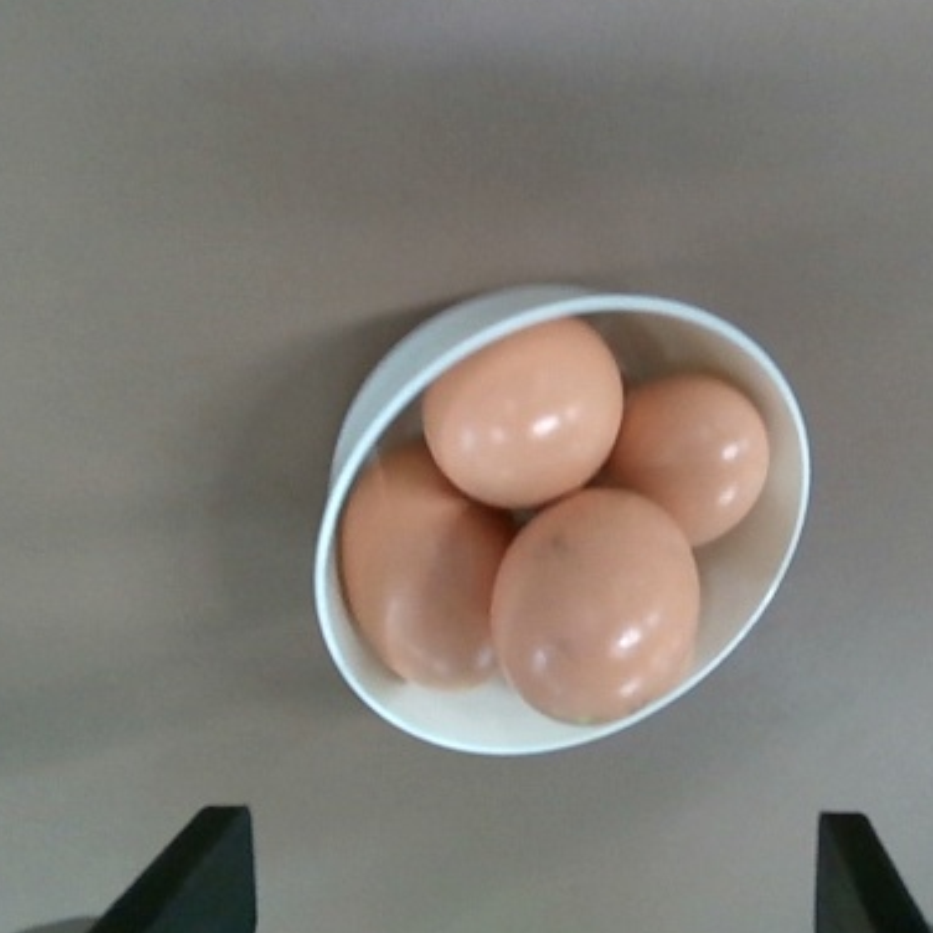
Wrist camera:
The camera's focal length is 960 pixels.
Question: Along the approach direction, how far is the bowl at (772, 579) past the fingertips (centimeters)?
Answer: Roughly 8.4 centimeters.

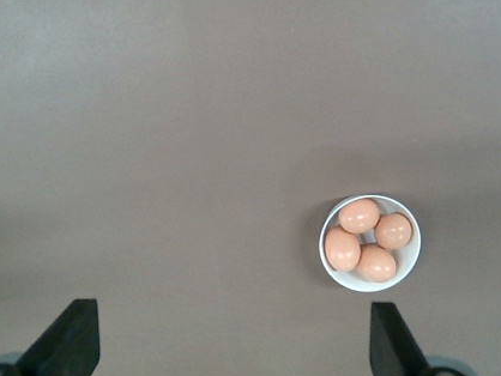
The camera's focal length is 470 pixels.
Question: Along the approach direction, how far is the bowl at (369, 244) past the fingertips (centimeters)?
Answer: Roughly 37.6 centimeters.

